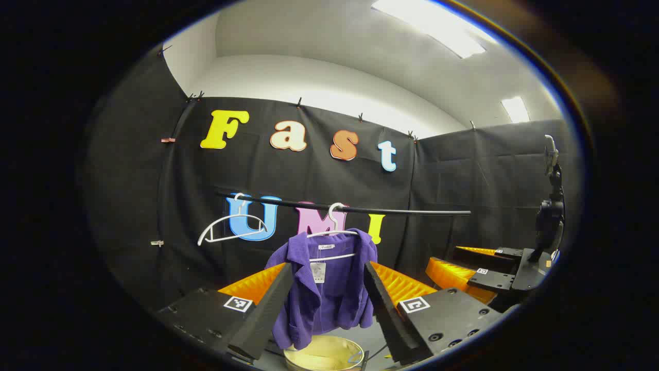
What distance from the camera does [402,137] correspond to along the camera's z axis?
1320 millimetres

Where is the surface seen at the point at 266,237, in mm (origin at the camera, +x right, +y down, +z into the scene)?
(-357, 325, 868)

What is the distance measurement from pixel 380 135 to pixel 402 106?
1086mm

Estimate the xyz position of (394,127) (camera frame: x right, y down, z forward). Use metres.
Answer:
(0.623, -0.645, 1.371)

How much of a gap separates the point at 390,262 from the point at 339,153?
100.9 cm

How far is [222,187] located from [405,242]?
53.34 inches

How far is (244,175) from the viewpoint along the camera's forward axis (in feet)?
2.877

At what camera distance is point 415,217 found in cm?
113.9

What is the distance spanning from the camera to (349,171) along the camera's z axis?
42.88 inches

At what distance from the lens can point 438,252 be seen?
0.874m

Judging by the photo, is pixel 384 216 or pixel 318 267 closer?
pixel 318 267

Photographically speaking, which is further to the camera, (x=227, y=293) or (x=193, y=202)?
(x=193, y=202)

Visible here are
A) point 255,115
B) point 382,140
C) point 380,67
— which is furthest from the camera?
point 380,67

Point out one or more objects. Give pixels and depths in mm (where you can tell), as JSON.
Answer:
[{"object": "black rail", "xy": [360, 209], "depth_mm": 451}, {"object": "white hanger", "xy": [335, 222]}]

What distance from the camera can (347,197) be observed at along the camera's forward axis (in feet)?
3.470

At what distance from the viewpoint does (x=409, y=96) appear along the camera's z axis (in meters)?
1.914

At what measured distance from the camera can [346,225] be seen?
1039 millimetres

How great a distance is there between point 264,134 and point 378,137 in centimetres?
86.4
